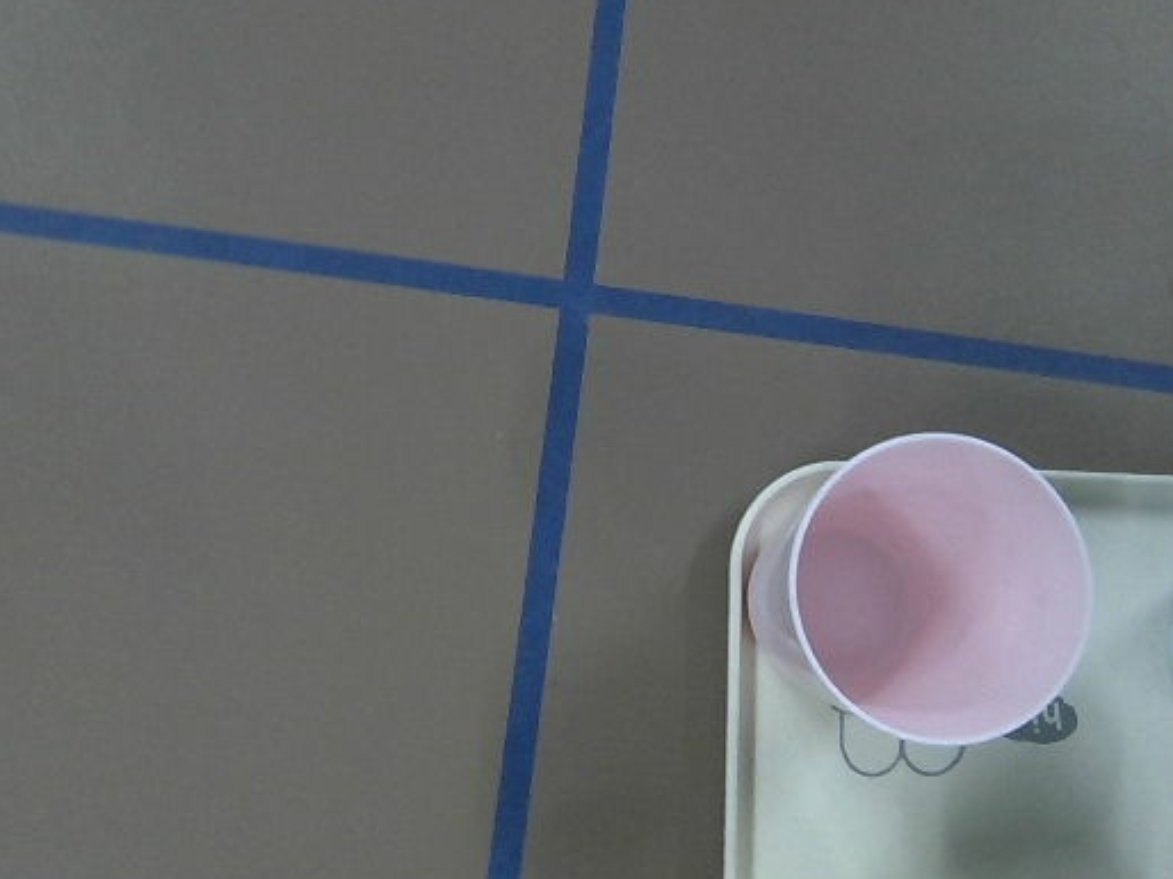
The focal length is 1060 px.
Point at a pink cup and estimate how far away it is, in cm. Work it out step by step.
Location: (927, 587)
Opposite edges: (813, 498), (1066, 679)
Apparent size = √((1066 − 813)² + (679 − 498)²) = 311 px
Physical size ≈ 8.8 cm
Depth = focal length × physical size ÷ apparent size = 1060 × 8.8 ÷ 311 = 30.0 cm
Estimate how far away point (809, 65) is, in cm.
36.4
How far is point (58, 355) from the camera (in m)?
0.329
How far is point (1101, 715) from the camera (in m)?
0.343
